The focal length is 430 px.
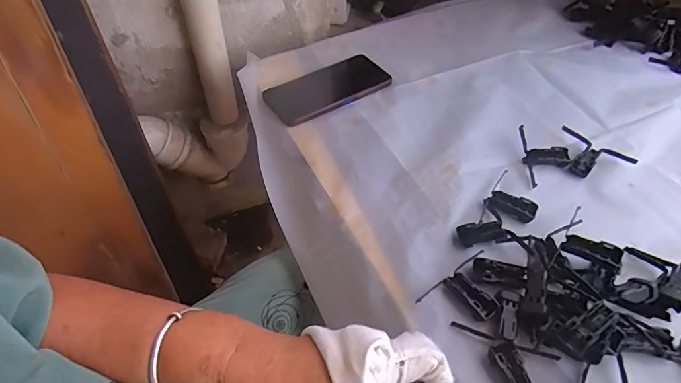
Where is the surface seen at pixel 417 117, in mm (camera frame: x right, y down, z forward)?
(96, -92, 537)

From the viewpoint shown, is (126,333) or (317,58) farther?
(317,58)

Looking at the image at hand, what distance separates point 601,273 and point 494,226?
0.099 metres

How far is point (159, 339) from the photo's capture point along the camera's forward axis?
254mm

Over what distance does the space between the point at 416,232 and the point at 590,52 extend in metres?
0.445

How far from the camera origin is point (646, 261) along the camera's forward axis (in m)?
0.392

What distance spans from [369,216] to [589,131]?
0.971 feet

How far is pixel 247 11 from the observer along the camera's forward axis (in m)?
0.671

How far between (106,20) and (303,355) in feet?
1.871

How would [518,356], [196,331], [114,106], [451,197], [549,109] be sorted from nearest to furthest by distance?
[196,331]
[518,356]
[451,197]
[549,109]
[114,106]

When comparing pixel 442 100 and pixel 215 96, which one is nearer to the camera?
pixel 442 100

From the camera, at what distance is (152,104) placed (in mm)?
730

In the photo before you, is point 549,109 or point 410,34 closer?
point 549,109

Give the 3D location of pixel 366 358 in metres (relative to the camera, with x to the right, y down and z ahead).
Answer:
(0.013, 0.086, 0.220)

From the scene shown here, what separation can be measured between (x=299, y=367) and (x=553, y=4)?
2.421 ft

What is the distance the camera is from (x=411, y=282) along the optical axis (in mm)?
380

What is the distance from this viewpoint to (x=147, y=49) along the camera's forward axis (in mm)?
654

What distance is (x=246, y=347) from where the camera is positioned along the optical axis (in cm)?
25.0

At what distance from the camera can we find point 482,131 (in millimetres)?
510

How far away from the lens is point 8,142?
574 mm

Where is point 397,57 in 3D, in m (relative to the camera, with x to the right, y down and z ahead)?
(0.083, -0.195, 0.624)

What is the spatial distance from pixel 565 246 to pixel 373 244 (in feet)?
0.577

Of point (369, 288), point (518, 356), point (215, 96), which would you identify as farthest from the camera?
point (215, 96)
